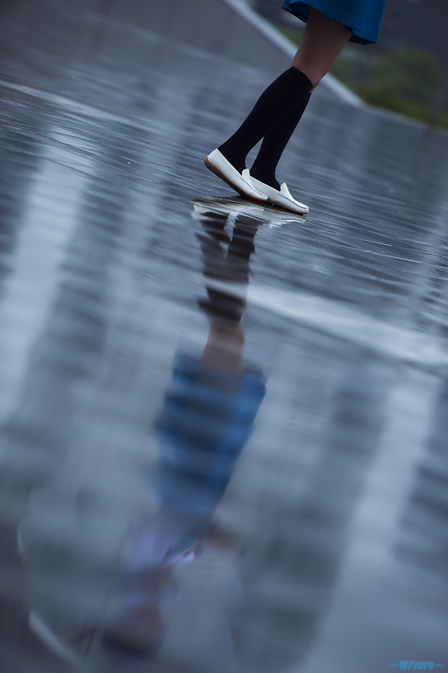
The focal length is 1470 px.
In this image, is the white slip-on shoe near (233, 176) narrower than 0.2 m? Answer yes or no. yes
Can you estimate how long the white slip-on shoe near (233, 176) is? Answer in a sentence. I make the white slip-on shoe near (233, 176) about 0.23 m.
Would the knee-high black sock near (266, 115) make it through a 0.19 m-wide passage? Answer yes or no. yes
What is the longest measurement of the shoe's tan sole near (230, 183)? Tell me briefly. around 0.23 m
